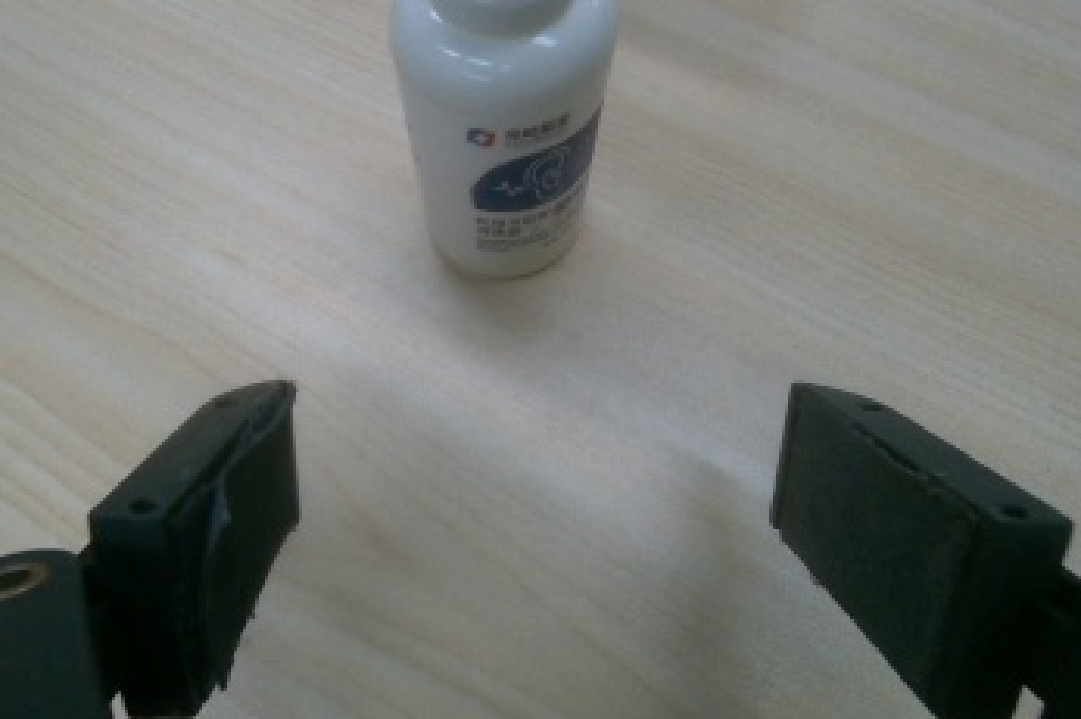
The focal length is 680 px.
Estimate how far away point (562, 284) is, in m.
0.134
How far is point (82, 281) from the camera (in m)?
0.139
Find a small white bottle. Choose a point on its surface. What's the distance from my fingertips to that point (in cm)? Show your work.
Where the fingertips would meet: at (525, 412), depth ≈ 11.2 cm
Small white bottle: at (509, 132), depth ≈ 9.1 cm
Ahead = object depth − fingertip depth = 9.1 − 11.2 = -2.1 cm
Right of the fingertips ≈ -0.4 cm
Down from the fingertips ≈ -3.9 cm
Straight-line distance = √(ahead² + right² + down²) = √((-2.1)² + (-0.4)² + (-3.9)²) = 4.4 cm
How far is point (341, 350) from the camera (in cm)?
13.1
